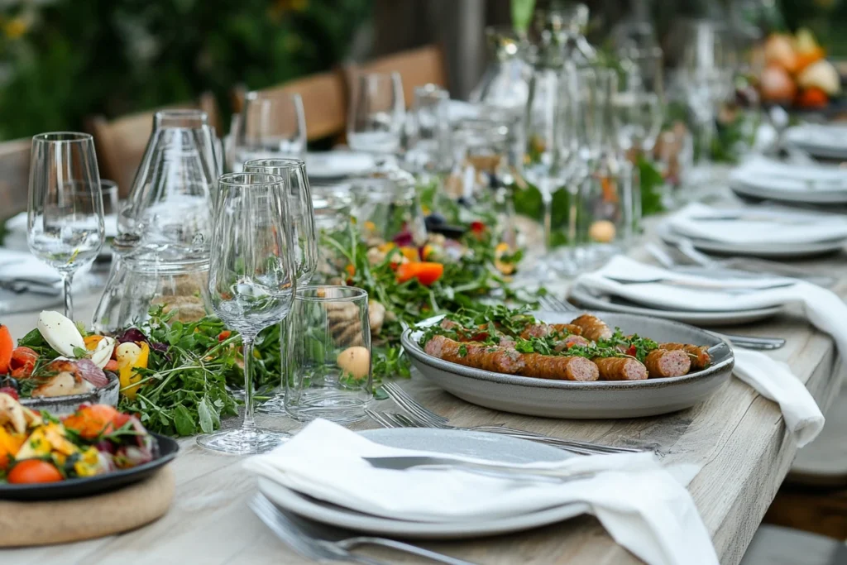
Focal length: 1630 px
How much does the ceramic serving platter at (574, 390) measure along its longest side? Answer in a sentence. The object referred to as the ceramic serving platter at (574, 390) is roughly 0.28 m long.
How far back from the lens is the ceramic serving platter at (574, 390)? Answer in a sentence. Looking through the camera, the ceramic serving platter at (574, 390) is about 1.48 m away.
